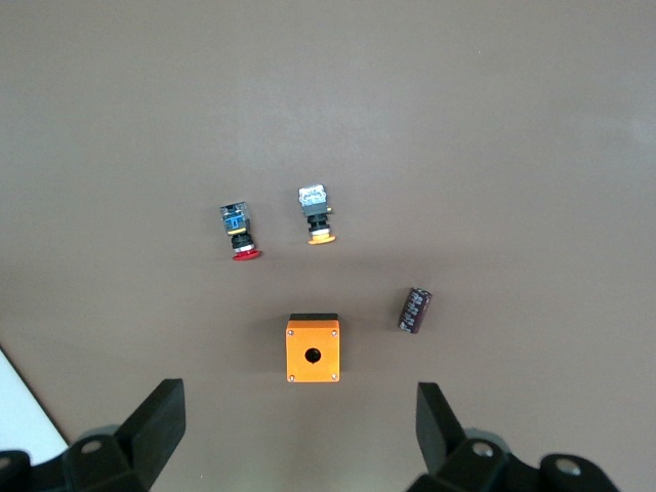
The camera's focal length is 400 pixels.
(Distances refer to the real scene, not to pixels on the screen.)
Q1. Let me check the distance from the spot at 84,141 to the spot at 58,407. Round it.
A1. approximately 41 centimeters

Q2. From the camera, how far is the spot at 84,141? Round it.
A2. approximately 55 centimeters

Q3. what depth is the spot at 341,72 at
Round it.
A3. approximately 54 centimeters

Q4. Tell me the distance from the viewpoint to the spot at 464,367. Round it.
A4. approximately 61 centimeters

